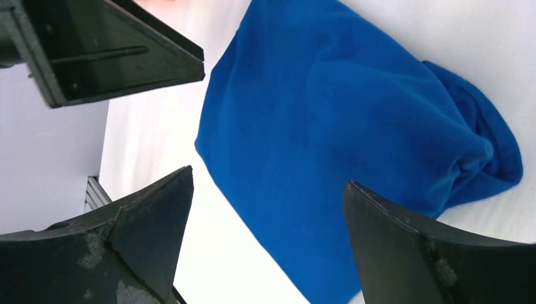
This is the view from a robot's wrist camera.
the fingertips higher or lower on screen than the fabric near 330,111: lower
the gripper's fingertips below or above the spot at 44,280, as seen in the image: above
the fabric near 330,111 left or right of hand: right
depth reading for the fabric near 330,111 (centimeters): 22.0
